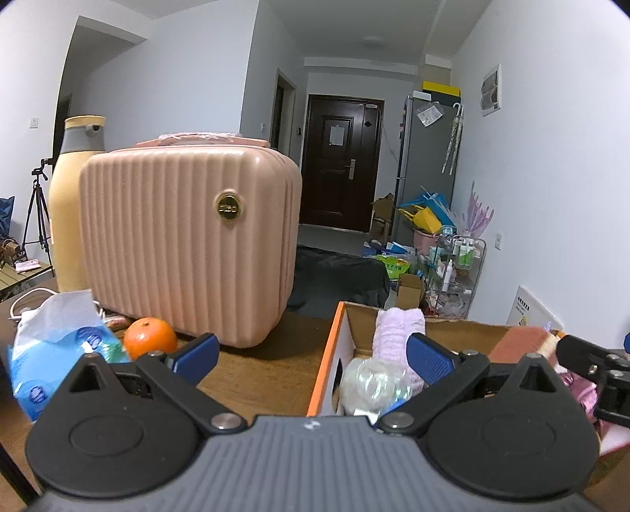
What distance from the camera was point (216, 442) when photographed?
51mm

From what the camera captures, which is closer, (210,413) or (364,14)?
(210,413)

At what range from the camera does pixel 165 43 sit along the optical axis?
213.8 cm

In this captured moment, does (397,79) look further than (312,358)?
Yes

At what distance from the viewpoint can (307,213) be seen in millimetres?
4735

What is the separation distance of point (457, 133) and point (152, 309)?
286.2cm

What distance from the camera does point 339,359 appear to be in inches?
10.77

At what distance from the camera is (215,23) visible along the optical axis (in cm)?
200.9

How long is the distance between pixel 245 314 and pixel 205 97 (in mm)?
2668

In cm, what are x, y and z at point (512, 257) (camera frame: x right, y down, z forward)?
(104.2, -2.8, 128.7)

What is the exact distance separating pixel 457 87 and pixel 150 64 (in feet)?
10.651

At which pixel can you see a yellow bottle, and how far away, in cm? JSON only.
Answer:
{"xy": [71, 205], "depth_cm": 33.6}

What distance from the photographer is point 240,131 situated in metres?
2.357

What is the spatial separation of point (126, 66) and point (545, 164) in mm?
3862

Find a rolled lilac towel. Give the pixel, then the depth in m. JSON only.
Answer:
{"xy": [398, 327], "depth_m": 0.298}

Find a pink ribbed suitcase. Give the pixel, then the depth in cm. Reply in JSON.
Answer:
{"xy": [189, 244], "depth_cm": 29.5}

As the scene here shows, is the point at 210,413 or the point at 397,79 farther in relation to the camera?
the point at 397,79

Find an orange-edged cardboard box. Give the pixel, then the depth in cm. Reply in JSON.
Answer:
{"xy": [329, 355], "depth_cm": 24.2}

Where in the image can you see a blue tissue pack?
[55, 351]

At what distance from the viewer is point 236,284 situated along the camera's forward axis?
300 mm

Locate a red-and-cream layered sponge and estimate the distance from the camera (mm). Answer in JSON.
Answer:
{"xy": [520, 339], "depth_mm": 184}

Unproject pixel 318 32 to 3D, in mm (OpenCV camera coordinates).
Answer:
(59, -2837, 2805)

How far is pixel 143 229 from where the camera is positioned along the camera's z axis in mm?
299
